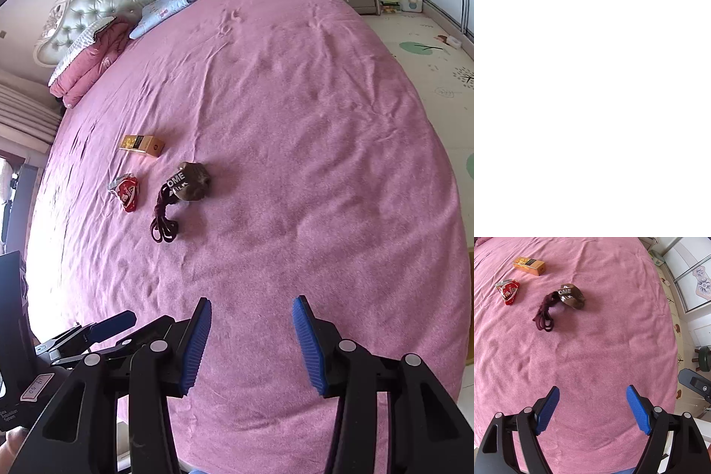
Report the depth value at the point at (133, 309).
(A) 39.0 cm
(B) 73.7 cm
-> (A)
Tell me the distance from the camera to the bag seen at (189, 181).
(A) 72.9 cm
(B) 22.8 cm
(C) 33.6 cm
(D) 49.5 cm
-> (C)
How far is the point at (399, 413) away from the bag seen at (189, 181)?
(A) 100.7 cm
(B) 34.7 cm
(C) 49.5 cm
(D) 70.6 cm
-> (B)
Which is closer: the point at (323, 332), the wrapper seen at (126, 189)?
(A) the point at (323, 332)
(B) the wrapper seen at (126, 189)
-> (A)
